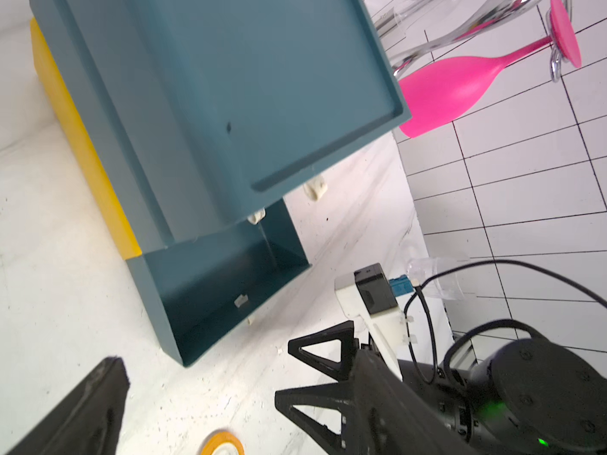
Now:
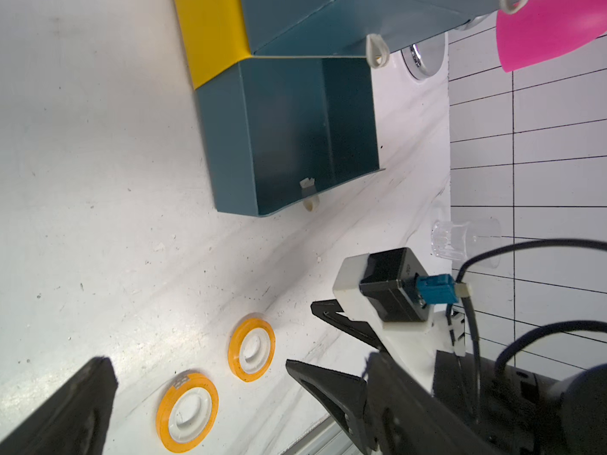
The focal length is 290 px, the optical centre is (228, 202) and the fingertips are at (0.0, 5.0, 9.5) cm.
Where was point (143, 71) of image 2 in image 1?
[77, 262]
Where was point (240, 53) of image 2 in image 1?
[138, 249]
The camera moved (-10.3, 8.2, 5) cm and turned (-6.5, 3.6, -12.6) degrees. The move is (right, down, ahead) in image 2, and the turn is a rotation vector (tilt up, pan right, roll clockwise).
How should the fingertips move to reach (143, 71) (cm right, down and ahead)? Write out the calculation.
Same point in image 1: (77, 262)
Lens distortion: small, but non-square pixels can throw off triangulation
Depth ≈ 22.2 cm
Right of the camera ≈ -6.5 cm
Down from the camera ≈ -9.4 cm
From the fingertips = (right, down, depth) - fingertips = (-6.5, -9.4, 22.2) - (0.0, 5.0, 9.5) = (-6.5, -14.4, 12.7) cm
Would the fingertips close on that exact spot? no
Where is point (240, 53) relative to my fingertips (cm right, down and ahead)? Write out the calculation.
Same point in image 1: (138, 249)
Lens distortion: small, but non-square pixels can throw off triangulation
Depth ≈ 18.8 cm
Right of the camera ≈ 0.7 cm
Down from the camera ≈ -9.1 cm
From the fingertips = (right, down, depth) - fingertips = (0.7, -9.1, 18.8) - (0.0, 5.0, 9.5) = (0.7, -14.1, 9.3) cm
Would the fingertips close on that exact spot? no
